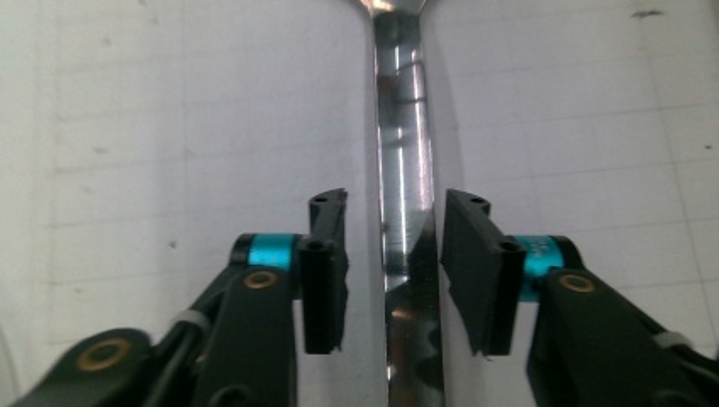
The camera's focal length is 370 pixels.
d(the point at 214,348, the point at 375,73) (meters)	0.107
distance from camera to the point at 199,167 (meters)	0.128
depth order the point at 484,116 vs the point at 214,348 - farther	point at 484,116
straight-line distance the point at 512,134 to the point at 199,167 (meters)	0.110
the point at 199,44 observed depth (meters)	0.136
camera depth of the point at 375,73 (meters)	0.131
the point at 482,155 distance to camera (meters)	0.126
